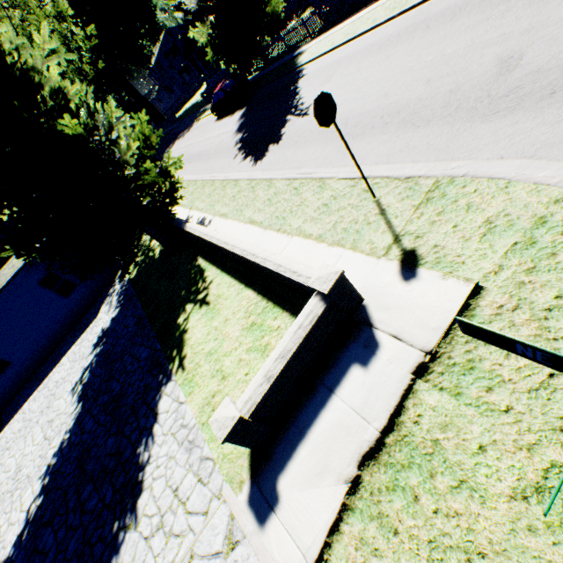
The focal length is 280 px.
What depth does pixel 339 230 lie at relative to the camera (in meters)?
6.09

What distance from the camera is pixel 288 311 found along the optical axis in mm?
5812

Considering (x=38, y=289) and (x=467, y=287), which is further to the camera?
(x=38, y=289)

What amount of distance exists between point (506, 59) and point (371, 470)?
8.39m

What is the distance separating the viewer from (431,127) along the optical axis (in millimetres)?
6293

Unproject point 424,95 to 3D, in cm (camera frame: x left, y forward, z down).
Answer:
(-363, 715, -473)

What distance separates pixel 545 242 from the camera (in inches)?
139

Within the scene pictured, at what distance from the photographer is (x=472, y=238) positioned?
415 cm

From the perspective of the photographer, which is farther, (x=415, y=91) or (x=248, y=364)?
(x=415, y=91)

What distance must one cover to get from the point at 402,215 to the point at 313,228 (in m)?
2.09

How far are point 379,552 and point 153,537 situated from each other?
4.00m

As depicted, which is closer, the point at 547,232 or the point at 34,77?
the point at 547,232

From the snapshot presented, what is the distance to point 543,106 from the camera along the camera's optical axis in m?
4.80

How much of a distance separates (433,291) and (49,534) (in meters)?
9.79

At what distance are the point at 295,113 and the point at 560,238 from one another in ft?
38.4

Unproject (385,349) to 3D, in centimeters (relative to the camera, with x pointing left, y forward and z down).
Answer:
(-149, 402, 97)

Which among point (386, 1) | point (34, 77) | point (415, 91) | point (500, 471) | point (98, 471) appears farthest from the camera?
point (386, 1)

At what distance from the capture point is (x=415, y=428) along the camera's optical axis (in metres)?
3.29

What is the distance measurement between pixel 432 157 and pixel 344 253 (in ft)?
8.94

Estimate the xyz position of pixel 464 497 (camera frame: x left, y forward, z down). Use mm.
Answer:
(-1778, 2742, 2104)

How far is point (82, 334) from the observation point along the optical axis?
13.5 m

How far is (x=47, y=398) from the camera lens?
1161 cm

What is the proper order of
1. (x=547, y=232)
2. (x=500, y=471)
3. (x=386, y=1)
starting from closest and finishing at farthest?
(x=500, y=471)
(x=547, y=232)
(x=386, y=1)
